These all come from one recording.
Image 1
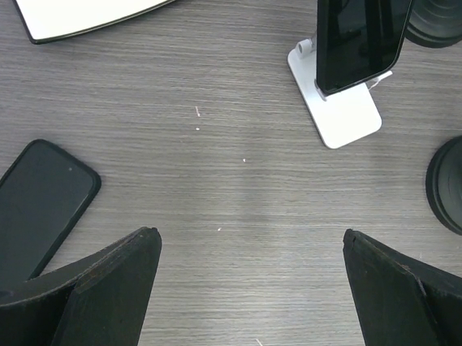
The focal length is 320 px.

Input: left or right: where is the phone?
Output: right
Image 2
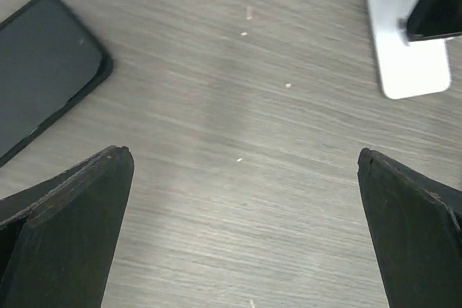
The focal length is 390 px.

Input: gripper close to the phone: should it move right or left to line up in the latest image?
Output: left
